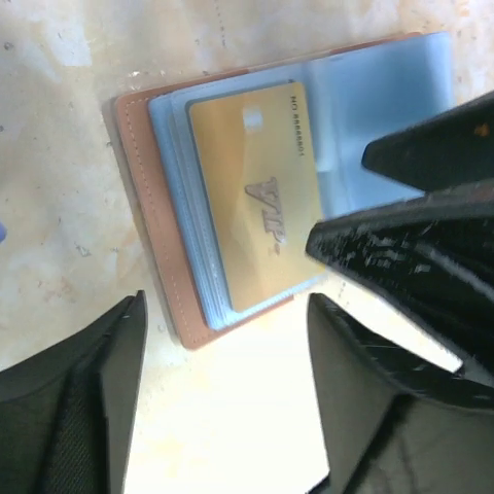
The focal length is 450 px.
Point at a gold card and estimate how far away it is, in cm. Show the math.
Pixel: (252, 138)
Endpoints: (244, 93), (287, 289)
Apparent size = √((287 − 244)² + (289 − 93)²) = 201 px
Actual size ≈ 8.5 cm
Depth = focal length × actual size / apparent size = 450 × 8.5 / 201 = 19.0 cm
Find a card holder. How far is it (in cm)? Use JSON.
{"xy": [377, 86], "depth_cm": 19.2}
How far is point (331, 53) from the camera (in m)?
0.201
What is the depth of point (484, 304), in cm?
11.9
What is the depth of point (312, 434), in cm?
24.1
